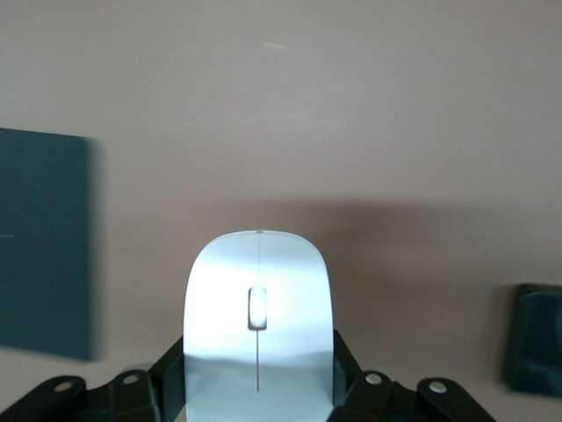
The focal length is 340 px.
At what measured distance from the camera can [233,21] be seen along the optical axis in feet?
0.792

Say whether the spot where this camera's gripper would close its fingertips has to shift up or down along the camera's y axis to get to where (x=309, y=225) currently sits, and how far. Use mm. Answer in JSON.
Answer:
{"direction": "up", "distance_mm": 54}

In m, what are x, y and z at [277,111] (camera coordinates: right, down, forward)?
(-0.004, -0.076, 0.250)

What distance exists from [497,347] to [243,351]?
0.753 feet

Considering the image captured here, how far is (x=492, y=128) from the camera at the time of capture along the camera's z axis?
0.233 meters

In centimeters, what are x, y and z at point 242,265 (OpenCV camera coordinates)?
(-1.6, 2.0, 13.6)

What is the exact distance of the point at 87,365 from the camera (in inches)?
12.59

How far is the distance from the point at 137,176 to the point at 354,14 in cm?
20.2

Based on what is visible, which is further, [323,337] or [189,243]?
[189,243]

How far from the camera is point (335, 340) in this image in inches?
5.54

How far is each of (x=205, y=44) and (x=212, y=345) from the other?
212 millimetres

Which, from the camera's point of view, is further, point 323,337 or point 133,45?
point 133,45

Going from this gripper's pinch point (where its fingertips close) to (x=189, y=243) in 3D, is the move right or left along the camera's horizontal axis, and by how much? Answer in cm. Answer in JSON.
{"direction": "left", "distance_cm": 6.8}

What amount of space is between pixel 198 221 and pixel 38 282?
16.9 centimetres

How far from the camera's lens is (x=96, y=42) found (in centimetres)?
25.8

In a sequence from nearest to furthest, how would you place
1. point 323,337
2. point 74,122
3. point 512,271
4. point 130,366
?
point 323,337
point 512,271
point 74,122
point 130,366

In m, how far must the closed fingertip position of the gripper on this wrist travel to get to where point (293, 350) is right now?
0.037

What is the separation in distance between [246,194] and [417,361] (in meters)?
0.192

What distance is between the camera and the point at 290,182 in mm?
259

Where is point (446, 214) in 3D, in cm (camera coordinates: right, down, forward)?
(11.9, 0.0, 24.8)

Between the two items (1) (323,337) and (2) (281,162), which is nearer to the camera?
(1) (323,337)

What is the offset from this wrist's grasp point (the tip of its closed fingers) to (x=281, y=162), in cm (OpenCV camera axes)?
(0.9, -10.2, 9.3)

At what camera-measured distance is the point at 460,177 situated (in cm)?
24.1

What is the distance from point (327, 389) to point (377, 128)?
177 mm

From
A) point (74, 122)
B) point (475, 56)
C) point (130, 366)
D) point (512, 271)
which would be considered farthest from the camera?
point (130, 366)

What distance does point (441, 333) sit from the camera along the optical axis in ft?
0.871

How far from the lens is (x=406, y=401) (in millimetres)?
106
